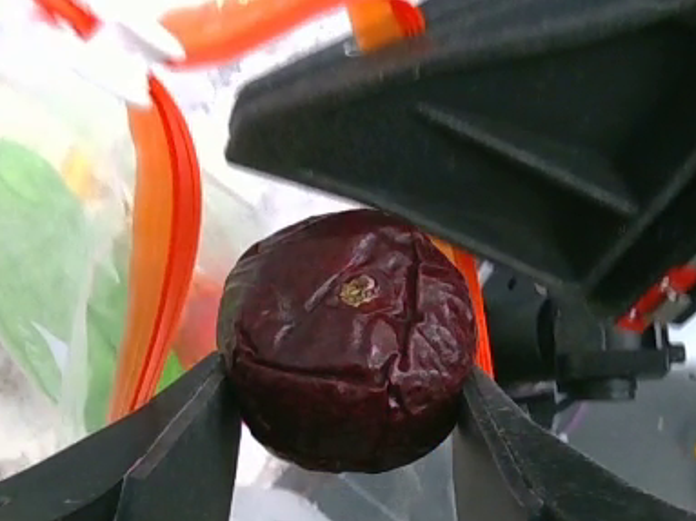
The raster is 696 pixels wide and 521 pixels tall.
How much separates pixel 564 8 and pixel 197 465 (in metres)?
0.09

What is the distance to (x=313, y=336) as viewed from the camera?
123 mm

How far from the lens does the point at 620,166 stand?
141mm

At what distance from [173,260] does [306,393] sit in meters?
0.06

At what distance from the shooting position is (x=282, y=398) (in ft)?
0.40

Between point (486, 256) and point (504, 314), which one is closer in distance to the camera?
point (486, 256)

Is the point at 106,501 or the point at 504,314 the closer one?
the point at 106,501

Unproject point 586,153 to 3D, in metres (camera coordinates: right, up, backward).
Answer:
(0.047, 0.021, -0.140)

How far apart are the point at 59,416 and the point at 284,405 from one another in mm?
237

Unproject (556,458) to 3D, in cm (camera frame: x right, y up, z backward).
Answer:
(2.7, -2.6, -9.0)

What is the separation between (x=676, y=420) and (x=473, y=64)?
71.6cm

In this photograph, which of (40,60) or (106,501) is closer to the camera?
(106,501)

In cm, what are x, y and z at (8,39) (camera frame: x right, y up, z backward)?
(-16.3, 10.6, -35.0)

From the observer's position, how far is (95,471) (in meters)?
0.09

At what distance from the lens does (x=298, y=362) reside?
12.1cm

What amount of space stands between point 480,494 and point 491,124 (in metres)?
0.07

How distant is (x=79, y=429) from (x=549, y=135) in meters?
0.25

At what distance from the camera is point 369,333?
0.402 feet

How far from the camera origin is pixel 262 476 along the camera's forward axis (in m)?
0.40

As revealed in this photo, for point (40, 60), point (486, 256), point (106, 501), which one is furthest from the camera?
point (40, 60)

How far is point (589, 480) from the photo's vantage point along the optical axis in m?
0.08

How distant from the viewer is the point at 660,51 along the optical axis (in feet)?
0.41

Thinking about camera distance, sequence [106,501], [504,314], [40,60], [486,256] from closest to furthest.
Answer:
[106,501] → [486,256] → [40,60] → [504,314]
